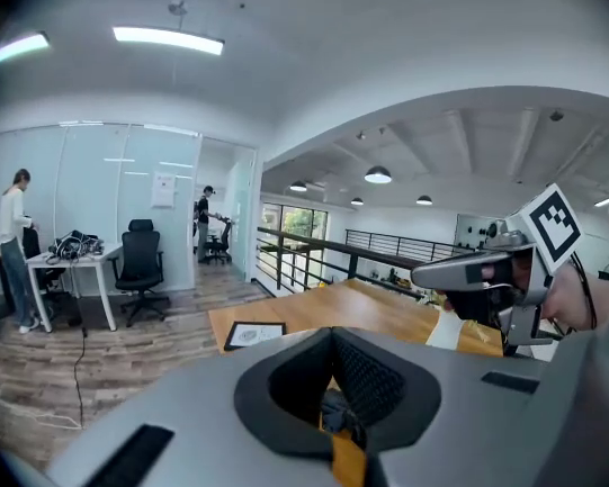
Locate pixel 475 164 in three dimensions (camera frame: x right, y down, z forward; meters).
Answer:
(5.057, -2.470, 3.356)

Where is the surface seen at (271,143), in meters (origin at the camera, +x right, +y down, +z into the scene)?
(-0.581, -1.696, 2.659)

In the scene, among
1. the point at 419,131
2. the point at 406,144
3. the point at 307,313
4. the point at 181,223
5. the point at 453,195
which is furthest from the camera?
the point at 453,195

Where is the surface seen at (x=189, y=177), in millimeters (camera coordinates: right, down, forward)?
(-1679, -958, 2183)

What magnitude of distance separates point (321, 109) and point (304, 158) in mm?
3987

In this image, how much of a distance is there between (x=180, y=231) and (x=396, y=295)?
108.81 inches

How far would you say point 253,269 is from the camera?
302.2cm

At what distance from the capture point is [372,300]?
0.900 metres

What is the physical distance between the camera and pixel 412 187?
560.0cm

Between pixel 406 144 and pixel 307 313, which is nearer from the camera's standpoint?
pixel 307 313

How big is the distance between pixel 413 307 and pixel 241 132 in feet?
10.445

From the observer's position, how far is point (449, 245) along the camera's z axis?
5026mm

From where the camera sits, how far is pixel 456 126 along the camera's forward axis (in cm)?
236.2

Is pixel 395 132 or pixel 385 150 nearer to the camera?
pixel 395 132

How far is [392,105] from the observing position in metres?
0.980

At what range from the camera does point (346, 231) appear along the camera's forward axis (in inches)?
337.51

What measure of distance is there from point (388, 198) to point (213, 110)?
6464 millimetres

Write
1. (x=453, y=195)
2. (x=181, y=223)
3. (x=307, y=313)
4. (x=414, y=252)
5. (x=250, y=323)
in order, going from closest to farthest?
1. (x=250, y=323)
2. (x=307, y=313)
3. (x=181, y=223)
4. (x=453, y=195)
5. (x=414, y=252)

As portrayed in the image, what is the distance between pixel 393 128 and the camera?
3.184 m

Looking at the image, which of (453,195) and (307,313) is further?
(453,195)

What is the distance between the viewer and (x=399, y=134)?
334.8cm

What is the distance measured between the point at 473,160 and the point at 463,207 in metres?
1.919

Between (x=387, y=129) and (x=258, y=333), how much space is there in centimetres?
440.6
